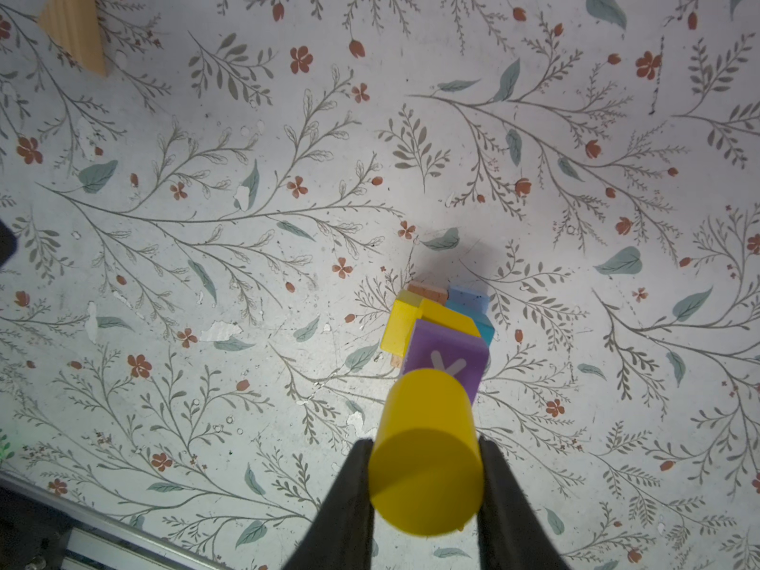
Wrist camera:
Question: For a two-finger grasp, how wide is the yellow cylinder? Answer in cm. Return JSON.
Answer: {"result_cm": 2.6}

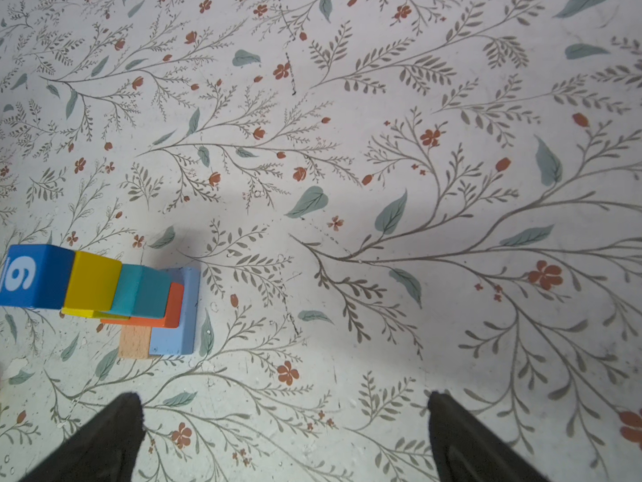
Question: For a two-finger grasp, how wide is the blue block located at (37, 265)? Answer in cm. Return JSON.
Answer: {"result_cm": 3.2}

